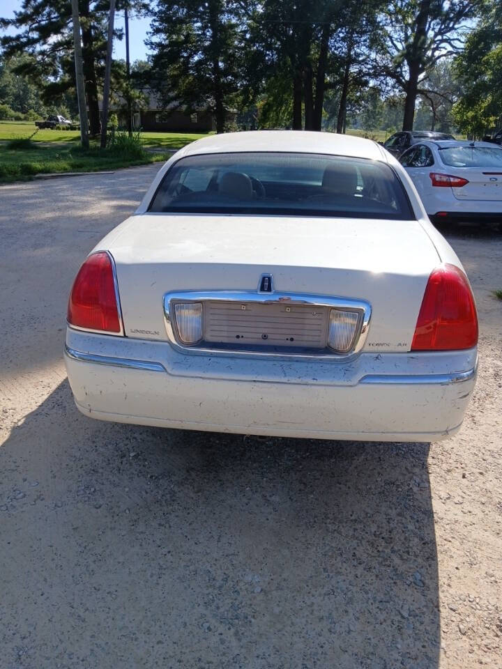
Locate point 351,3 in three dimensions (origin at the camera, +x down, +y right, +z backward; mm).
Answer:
(-19369, 5886, -32094)

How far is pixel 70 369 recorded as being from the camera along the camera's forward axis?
2.41m

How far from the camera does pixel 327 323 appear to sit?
2205mm

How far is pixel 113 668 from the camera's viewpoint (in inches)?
69.2

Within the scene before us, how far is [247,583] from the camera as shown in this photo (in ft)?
6.91

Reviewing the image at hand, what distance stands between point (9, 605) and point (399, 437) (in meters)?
1.62

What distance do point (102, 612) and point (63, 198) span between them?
10858 mm

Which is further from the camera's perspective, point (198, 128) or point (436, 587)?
point (198, 128)

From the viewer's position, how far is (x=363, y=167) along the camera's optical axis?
325cm

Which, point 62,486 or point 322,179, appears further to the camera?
point 322,179

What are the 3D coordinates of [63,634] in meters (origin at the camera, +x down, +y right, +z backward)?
(1.03, -0.64, -1.88)

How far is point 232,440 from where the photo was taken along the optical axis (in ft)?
10.00

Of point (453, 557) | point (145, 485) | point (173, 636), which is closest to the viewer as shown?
point (173, 636)

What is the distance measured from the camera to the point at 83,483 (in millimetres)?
2648

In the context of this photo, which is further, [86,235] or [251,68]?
[251,68]

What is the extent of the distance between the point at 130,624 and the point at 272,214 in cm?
196

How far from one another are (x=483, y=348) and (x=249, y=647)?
3235mm

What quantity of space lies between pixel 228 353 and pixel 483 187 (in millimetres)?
7291

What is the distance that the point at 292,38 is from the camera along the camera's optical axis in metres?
33.2

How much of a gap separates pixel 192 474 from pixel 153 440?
40cm

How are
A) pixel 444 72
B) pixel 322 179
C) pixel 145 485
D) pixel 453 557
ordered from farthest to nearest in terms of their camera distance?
pixel 444 72
pixel 322 179
pixel 145 485
pixel 453 557

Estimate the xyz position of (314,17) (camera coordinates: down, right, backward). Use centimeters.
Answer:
(-1841, 370, -3184)

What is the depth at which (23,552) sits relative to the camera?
7.25 feet
